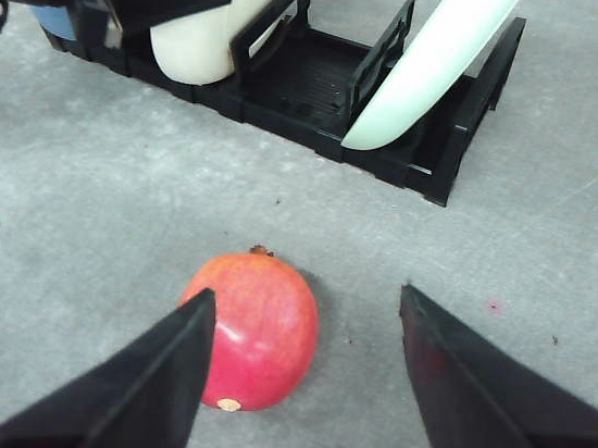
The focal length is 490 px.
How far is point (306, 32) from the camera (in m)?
0.44
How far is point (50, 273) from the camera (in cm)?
33.3
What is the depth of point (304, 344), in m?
0.24
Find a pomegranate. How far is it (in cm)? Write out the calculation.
Pixel: (254, 330)
Edges: (235, 252), (272, 404)
Apparent span = √((272 − 235)² + (404 − 252)²) = 156 px
True span ≈ 7.7 cm
Depth = focal length × true span / apparent span = 490 × 7.7 / 156 = 24.2 cm
